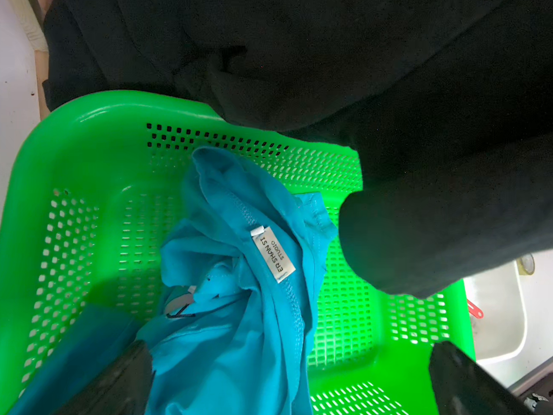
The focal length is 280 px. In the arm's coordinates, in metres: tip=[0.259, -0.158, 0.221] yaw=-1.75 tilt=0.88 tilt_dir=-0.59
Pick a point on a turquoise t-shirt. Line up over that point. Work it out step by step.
Turquoise t-shirt: at (245, 298)
Where the gripper would land: (210, 323)
Gap right in the picture ≈ 0.021 m
Gap up in the picture ≈ 0.016 m
Picture right, in the arm's axes = (cos(yaw), sin(yaw)) = (cos(-1.75), sin(-1.75)) = (-0.178, -0.984)
Picture up, in the arm's axes = (-sin(yaw), cos(yaw)) = (0.984, -0.178)
Move = gap right × picture right + gap up × picture up = 0.021 × (-0.178, -0.984) + 0.016 × (0.984, -0.178) = (0.012, -0.024) m
Goal = tip + move = (0.259, -0.158) + (0.012, -0.024) = (0.271, -0.182) m
Length of the move = √(0.012² + (-0.024)²) = 0.027 m
Lined up to begin with (within 0.02 m)? 0.027 ≥ 0.02, so no
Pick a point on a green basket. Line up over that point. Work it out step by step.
Green basket: at (77, 144)
Where the gripper would land: (210, 323)
Gap right in the picture ≈ -0.099 m
Gap up in the picture ≈ 0.110 m
Picture right, in the arm's axes = (cos(yaw), sin(yaw)) = (cos(-1.75), sin(-1.75)) = (-0.178, -0.984)
Picture up, in the arm's axes = (-sin(yaw), cos(yaw)) = (0.984, -0.178)
Move = gap right × picture right + gap up × picture up = -0.099 × (-0.178, -0.984) + 0.110 × (0.984, -0.178) = (0.126, 0.078) m
Goal = tip + move = (0.259, -0.158) + (0.126, 0.078) = (0.385, -0.080) m
Length of the move = √(0.126² + 0.078²) = 0.148 m
Lined up to begin with (within 0.02 m)? 0.148 ≥ 0.02, so no
